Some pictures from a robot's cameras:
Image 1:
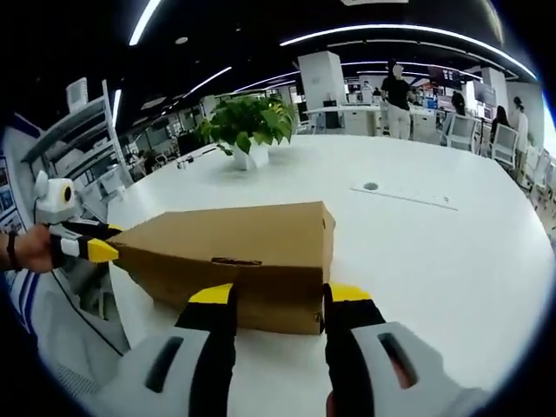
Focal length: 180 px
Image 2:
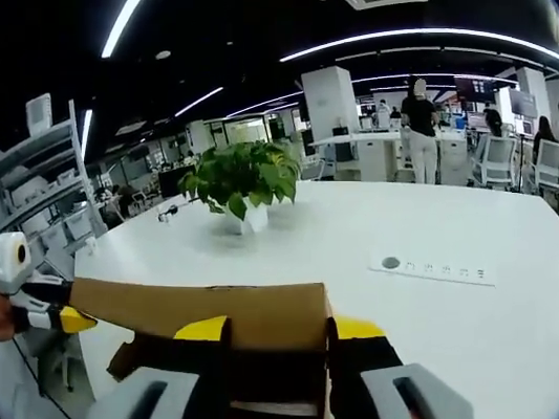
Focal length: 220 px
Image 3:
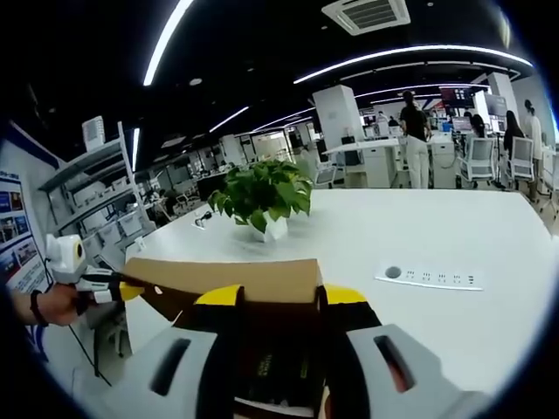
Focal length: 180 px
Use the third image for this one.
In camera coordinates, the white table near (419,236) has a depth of 0.425 metres.
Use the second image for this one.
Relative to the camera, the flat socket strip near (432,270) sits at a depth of 0.352 metres.
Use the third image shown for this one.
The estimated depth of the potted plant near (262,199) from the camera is 0.576 metres.
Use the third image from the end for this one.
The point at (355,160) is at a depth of 0.588 metres.
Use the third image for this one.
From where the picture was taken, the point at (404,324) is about 0.224 metres away.
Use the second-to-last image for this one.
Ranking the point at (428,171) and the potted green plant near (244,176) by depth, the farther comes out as the point at (428,171).
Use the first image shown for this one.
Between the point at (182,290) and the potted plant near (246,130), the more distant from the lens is the potted plant near (246,130).
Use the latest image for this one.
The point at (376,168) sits 2.679 metres from the camera.
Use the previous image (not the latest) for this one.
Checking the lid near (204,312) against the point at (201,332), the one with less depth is the point at (201,332).
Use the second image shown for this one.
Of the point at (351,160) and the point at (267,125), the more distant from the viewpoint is the point at (267,125).
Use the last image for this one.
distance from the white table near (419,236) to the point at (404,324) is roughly 0.302 metres
